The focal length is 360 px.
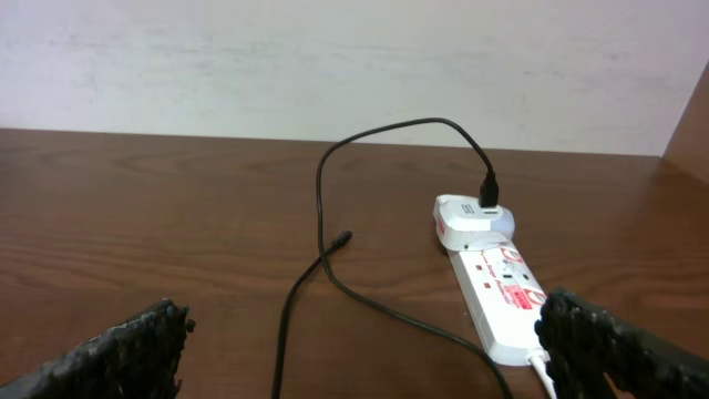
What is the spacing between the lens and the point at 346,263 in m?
0.357

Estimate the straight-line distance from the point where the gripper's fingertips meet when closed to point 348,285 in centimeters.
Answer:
24.2

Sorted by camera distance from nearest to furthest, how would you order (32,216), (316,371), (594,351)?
(594,351)
(316,371)
(32,216)

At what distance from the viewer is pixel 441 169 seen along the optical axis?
1.785 feet

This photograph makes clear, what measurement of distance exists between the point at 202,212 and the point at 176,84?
0.263 metres

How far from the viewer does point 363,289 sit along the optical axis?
0.328 meters

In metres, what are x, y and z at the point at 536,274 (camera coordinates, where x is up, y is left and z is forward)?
(-0.076, -0.184, 0.355)

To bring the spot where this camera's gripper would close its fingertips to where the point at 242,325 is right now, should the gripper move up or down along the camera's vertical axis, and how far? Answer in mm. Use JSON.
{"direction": "down", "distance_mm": 68}

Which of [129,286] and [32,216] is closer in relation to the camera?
[129,286]

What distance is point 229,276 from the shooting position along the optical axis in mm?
334

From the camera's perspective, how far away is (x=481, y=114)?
1.942 feet

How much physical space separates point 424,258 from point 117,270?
11.63 inches

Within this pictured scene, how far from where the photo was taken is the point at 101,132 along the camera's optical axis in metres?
0.603

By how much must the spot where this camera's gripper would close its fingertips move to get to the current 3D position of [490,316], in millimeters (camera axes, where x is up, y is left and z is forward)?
(-56, -107, 180)

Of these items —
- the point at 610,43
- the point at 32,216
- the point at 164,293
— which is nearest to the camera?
the point at 164,293

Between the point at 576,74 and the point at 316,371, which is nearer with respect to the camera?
the point at 316,371

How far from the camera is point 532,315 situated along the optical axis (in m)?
0.276

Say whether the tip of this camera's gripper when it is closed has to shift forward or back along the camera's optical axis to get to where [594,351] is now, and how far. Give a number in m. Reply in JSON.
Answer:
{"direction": "back", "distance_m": 0.021}

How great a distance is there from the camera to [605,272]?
362mm

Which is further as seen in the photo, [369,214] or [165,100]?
[165,100]

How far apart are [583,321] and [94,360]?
0.327ft

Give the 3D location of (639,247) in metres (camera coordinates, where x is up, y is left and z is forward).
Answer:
(-0.056, -0.324, 0.400)

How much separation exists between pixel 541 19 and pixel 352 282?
475 mm

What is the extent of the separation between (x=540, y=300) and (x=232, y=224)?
313 mm

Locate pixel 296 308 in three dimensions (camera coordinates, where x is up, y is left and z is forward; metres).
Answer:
(-0.094, 0.046, 0.305)

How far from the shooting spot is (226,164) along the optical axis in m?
0.523

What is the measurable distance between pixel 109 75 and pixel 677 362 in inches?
27.38
